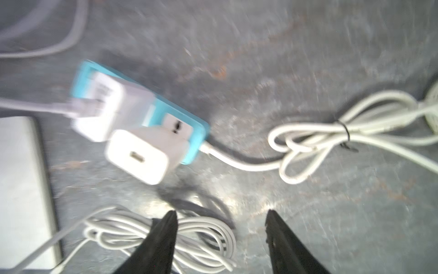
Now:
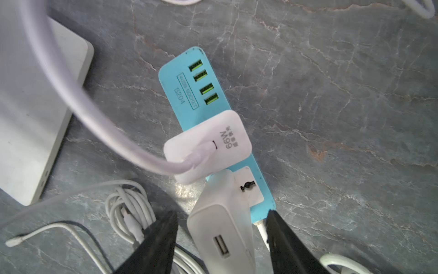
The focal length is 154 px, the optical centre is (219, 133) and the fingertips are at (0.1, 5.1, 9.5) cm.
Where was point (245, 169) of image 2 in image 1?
[167, 116]
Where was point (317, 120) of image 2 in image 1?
[204, 50]
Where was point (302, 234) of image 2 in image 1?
[250, 137]
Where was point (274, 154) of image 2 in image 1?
[194, 96]
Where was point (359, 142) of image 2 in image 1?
[240, 42]
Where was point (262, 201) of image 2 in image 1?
[193, 128]
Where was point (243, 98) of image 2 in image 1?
[149, 74]
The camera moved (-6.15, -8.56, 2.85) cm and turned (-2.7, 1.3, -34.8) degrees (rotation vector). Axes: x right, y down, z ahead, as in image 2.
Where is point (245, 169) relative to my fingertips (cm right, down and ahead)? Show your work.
Same point in image 1: (167, 116)
Lens distortion: small
Without the rotation = (167, 116) rotated by (2.7, -1.3, 34.8) degrees = (184, 81)
Parallax in y = 81 - 169 = -88 px
Pixels from centre = 81 - 133 = -52 px
Depth = (focal length · move down - pixels from centre · move ahead) / parallax = (154 · (-8.56) - (-52) · 2.85) / (-88) = (-1318.24 - (-148.2)) / (-88) = -1170.04 / (-88) = 13.3 cm
Right of the camera ≈ 2.2 cm
Down from the camera ≈ 2.9 cm
Offset = (right, down, depth) - fingertips = (2.2, 2.9, 13.3) - (0.1, 5.1, 9.5) = (2.1, -2.2, 3.8) cm
Between the fingers? no
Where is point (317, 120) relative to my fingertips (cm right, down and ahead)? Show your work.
Same point in image 1: (204, 50)
Lens distortion: small
Without the rotation = (204, 50) rotated by (2.7, -1.3, 34.8) degrees = (254, 46)
Parallax in y = 46 - 120 = -74 px
Pixels from centre = 46 - 133 = -87 px
Depth = (focal length · move down - pixels from centre · move ahead) / parallax = (154 · (-8.56) - (-87) · 2.85) / (-74) = (-1318.24 - (-247.95)) / (-74) = -1070.29 / (-74) = 14.5 cm
Right of the camera = (x - centre x) · depth / focal length = (317 - 219) · 14.5 / 154 = 9.2 cm
Down from the camera = (y - centre y) · depth / focal length = (120 - 133) · 14.5 / 154 = -1.2 cm
Offset = (right, down, depth) - fingertips = (9.2, -1.2, 14.5) - (0.1, 5.1, 9.5) = (9.1, -6.3, 5.0) cm
Between the fingers? no
